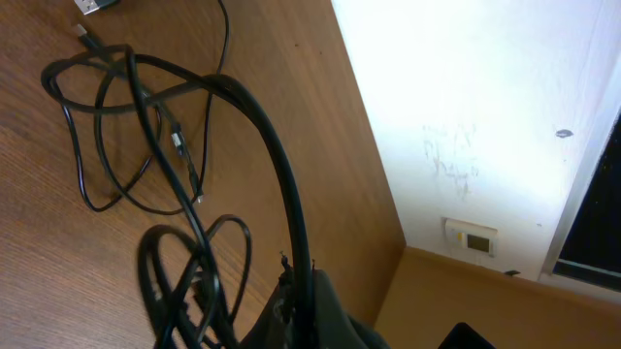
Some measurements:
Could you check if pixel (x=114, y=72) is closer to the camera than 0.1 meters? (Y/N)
N.
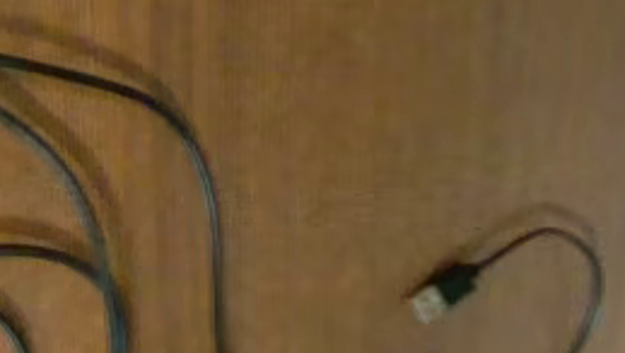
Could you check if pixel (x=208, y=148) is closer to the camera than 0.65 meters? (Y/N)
Y.
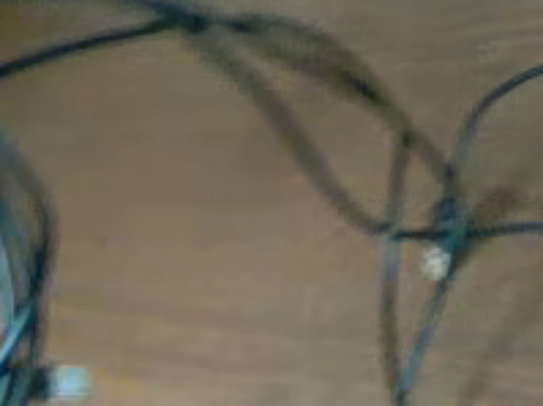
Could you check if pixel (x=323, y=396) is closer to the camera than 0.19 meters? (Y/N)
N.
